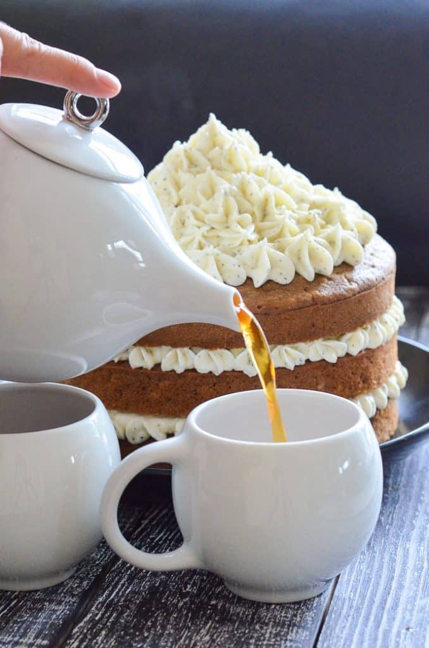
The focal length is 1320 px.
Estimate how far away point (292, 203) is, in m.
0.700
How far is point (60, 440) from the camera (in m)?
0.546
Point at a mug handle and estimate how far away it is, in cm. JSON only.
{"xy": [114, 497], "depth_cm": 53.9}
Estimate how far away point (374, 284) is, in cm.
67.9
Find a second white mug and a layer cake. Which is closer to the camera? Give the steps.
Second white mug: at (264, 492), depth ≈ 52.0 cm
Layer cake: at (274, 278), depth ≈ 66.0 cm
Compare the depths: 52.0 < 66.0
Closer to the camera: second white mug
